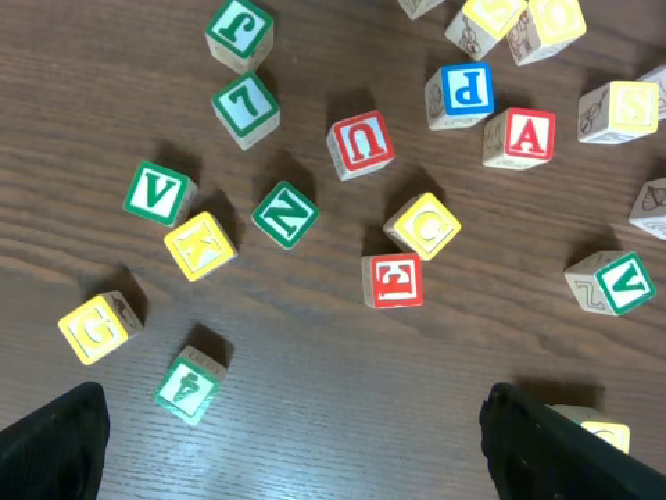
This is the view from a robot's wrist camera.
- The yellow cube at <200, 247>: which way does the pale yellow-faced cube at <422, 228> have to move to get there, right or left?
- left
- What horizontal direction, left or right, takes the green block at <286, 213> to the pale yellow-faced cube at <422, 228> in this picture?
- right
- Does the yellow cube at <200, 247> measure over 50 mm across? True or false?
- false
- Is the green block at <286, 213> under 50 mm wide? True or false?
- true
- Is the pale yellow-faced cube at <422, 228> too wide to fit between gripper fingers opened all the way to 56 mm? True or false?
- false
